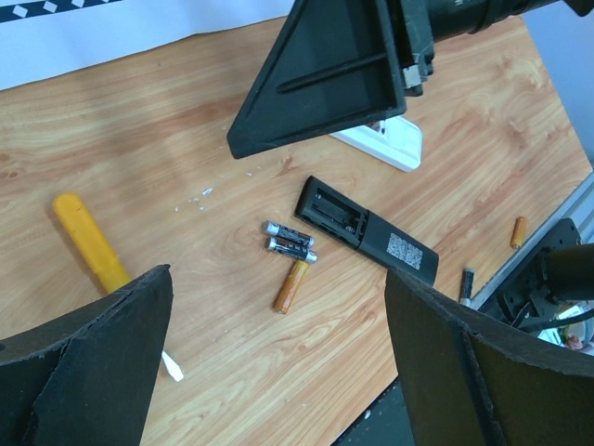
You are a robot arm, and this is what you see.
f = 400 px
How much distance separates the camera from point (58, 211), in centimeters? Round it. Depth: 23 cm.
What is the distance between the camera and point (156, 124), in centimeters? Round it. Looks like 28 cm.
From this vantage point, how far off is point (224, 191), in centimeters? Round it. 30 cm from the camera.
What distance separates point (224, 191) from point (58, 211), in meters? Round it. About 0.11 m, straight-line.
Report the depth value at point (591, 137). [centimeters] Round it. That's 66 cm.
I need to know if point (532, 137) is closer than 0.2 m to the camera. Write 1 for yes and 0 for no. 0
